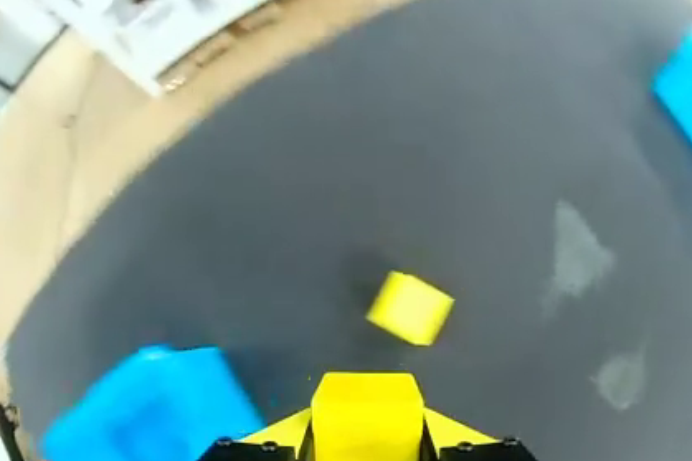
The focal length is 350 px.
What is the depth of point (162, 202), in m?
0.235
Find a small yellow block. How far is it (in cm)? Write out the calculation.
Location: (410, 308)
Edge pixels: (380, 294), (442, 325)
Span in the image = √((442 - 380)² + (325 - 294)²) = 69 px
Actual span ≈ 3.8 cm
Distance = focal length · actual span / span in the image = 350 · 3.8 / 69 = 19.3 cm
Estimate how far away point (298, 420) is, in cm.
10.6
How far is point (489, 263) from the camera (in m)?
0.214
